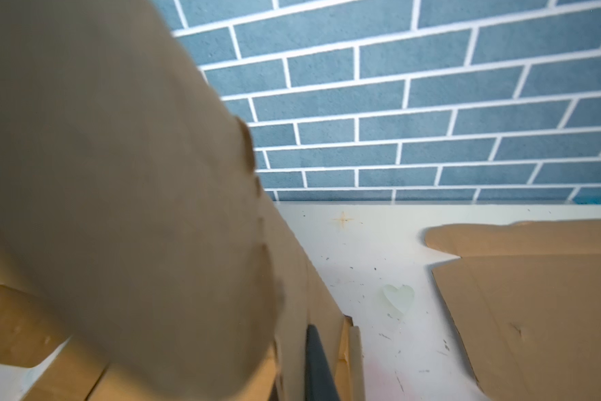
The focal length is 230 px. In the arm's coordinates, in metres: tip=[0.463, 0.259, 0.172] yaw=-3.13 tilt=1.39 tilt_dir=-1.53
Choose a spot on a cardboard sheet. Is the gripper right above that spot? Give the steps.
Cardboard sheet: at (532, 292)
Where the gripper would land: below the image
Error right in the image: about 0.225 m
Error up in the image: about 0.096 m
Image right, in the arm's axes = (cos(yaw), sin(yaw)) = (cos(-3.13), sin(-3.13)) = (-1.000, -0.012)
Image up, in the arm's axes = (-sin(yaw), cos(yaw)) = (0.012, -1.000)
Move = error right * image right + error up * image up = 0.225 * (-1.000, -0.012) + 0.096 * (0.012, -1.000) = (-0.224, -0.099) m
Target = tip + move = (0.463, 0.259) + (-0.224, -0.099) = (0.239, 0.160) m
Distance to move = sqrt((-0.224)^2 + (-0.099)^2) = 0.245 m
Lined up (within 0.02 m)? 0.245 >= 0.02, so no
